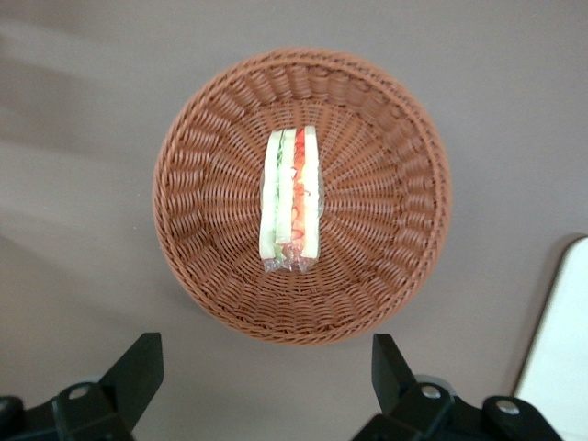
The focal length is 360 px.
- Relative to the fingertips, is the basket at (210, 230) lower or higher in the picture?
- higher
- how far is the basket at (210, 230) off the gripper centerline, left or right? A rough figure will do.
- 8 centimetres left
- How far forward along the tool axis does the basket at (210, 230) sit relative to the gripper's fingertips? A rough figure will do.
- 24 centimetres
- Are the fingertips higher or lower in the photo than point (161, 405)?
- higher
